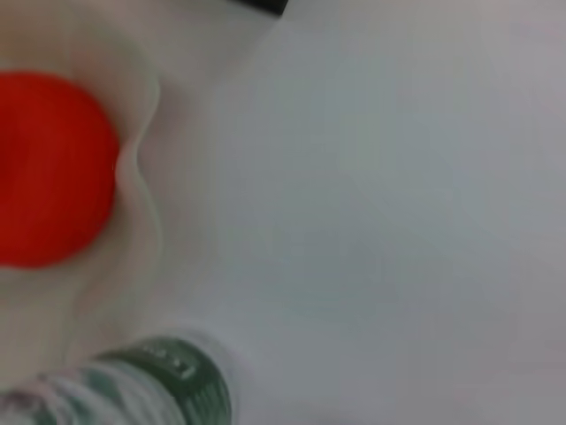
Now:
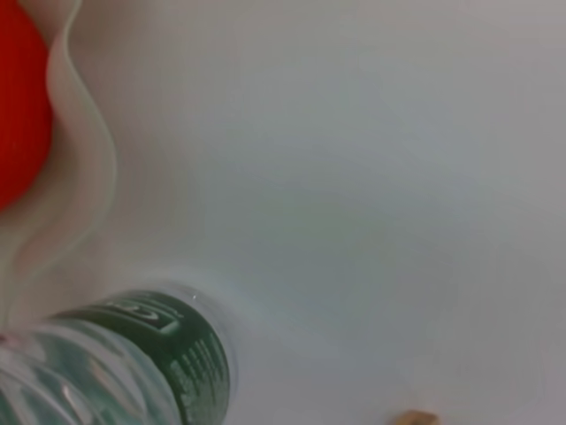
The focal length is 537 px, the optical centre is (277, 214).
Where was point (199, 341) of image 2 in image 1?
[209, 384]
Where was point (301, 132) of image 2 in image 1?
[307, 219]
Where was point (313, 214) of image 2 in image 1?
[312, 286]
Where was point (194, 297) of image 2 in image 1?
[209, 345]
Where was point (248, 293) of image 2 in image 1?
[254, 346]
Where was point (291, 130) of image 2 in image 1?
[300, 217]
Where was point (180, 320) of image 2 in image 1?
[197, 366]
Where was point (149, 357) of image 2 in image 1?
[171, 396]
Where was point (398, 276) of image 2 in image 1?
[376, 345]
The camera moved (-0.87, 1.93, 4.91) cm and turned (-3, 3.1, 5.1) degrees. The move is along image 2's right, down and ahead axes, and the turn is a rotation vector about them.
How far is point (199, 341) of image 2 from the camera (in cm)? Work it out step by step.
Match in image 1: (209, 384)
Lens distortion: small
Corrected for the turn = (209, 384) rotated by (3, -3.1, -5.1) degrees = (195, 361)
Shift in y = 361 - 341 = 20 px
Pixels from centre = 361 - 214 = 147 px
Depth = (focal length * move down - pixels from centre * move ahead) / shift = (537 * 1.93 - 147 * 4.91) / 20 = (1036.41 - 721.77) / 20 = 314.64 / 20 = 15.7 cm
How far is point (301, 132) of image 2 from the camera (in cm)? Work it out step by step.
Match in image 1: (307, 219)
Lens distortion: small
Corrected for the turn = (307, 219) rotated by (3, -3.1, -5.1) degrees = (277, 190)
Shift in y = 190 - 132 = 58 px
Pixels from centre = 190 - 214 = -24 px
Depth = (focal length * move down - pixels from centre * move ahead) / shift = (537 * 1.93 - (-24) * 4.91) / 58 = (1036.41 - (-117.84)) / 58 = 1154.25 / 58 = 19.9 cm
